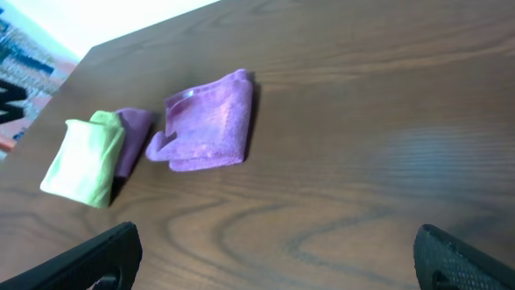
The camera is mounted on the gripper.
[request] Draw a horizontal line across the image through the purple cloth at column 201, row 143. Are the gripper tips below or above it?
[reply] Below.
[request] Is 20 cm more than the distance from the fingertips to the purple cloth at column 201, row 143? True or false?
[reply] False.
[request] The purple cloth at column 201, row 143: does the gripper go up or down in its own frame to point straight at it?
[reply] Down.
